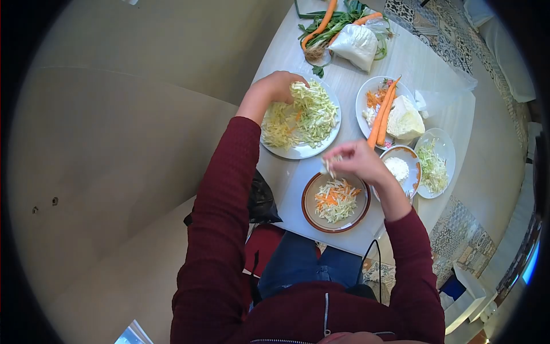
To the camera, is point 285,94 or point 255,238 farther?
point 255,238

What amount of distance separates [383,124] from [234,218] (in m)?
0.412

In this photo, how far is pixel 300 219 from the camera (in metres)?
0.513

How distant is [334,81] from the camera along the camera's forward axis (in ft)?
1.333

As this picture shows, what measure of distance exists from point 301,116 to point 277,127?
66mm

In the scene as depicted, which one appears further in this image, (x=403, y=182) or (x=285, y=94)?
(x=403, y=182)

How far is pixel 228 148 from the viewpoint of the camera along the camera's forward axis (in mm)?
259

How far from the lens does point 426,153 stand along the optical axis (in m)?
0.381

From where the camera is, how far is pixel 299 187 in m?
0.490

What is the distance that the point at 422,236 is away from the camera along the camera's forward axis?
26.0 cm

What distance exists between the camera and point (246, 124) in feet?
0.871

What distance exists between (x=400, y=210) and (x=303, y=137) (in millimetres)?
289

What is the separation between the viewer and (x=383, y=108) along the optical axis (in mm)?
377

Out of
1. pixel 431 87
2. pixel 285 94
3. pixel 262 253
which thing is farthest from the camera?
pixel 262 253

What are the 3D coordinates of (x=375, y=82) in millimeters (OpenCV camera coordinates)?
(259, -250, 367)

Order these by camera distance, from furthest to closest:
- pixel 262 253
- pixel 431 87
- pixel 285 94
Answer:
pixel 262 253, pixel 431 87, pixel 285 94

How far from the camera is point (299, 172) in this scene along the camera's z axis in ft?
1.582

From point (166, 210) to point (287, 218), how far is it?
13.21 inches

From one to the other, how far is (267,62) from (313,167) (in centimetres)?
32.1

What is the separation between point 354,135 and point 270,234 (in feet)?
2.218

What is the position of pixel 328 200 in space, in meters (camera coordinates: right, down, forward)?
(0.132, 0.062, 0.441)

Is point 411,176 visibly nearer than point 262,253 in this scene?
Yes

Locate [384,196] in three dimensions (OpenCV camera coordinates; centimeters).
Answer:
(19.8, 3.7, 28.2)
